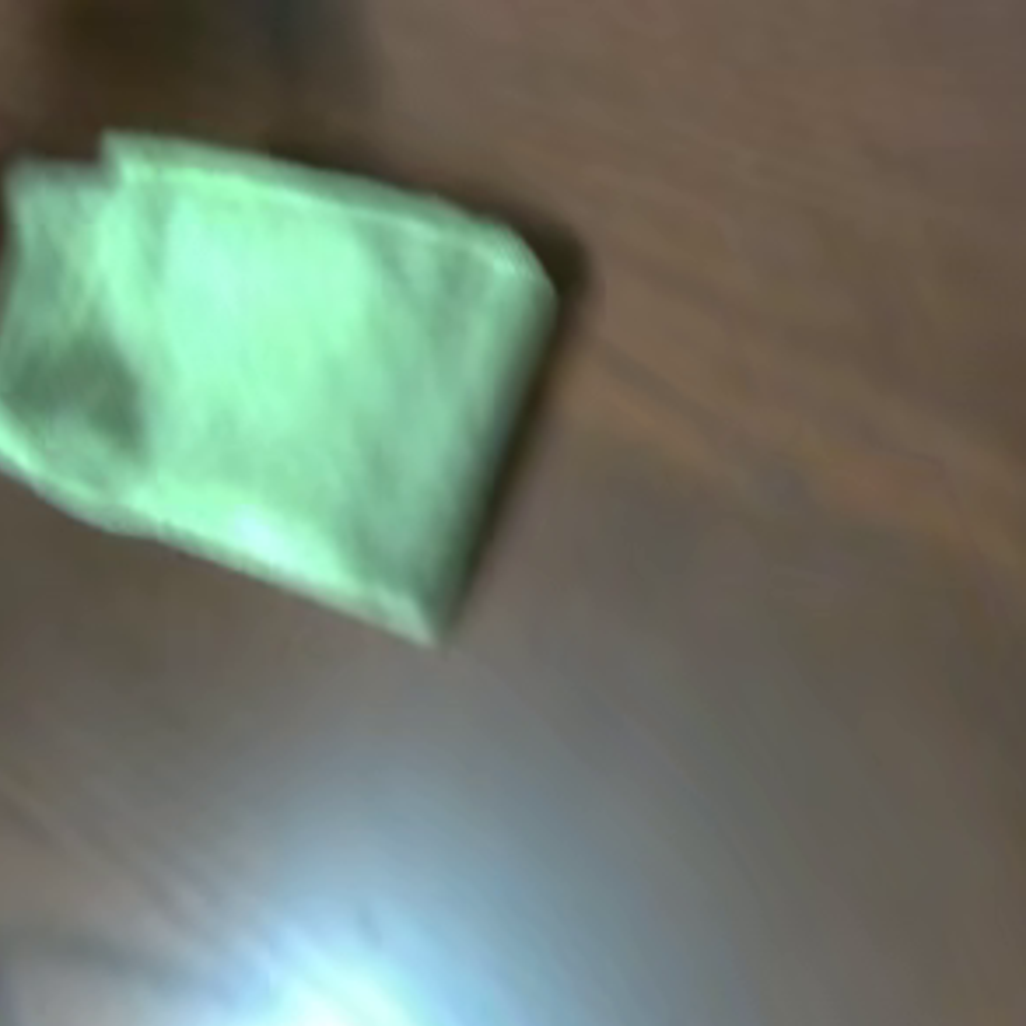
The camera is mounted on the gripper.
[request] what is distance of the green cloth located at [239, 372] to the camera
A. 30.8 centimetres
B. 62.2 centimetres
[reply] A
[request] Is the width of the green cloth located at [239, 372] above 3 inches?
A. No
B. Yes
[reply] B
